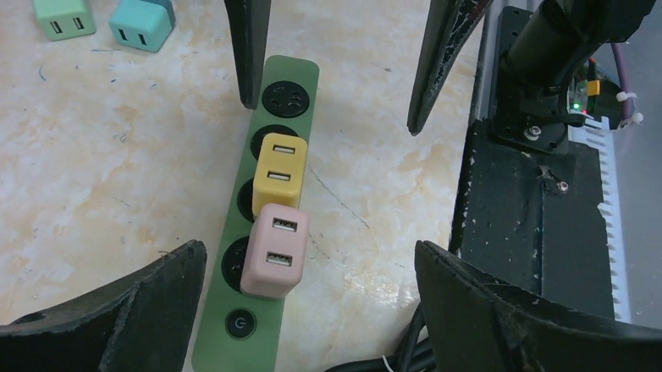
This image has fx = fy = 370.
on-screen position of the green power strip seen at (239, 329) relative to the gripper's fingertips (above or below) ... Below.
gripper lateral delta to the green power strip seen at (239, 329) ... Left by 39 millimetres.
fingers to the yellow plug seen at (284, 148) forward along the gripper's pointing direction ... 77 millimetres.
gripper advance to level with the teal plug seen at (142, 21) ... 240 millimetres.
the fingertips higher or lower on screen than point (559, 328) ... Higher.
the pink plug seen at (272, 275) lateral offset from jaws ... Left by 17 millimetres.
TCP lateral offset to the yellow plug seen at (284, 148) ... Left by 14 millimetres.
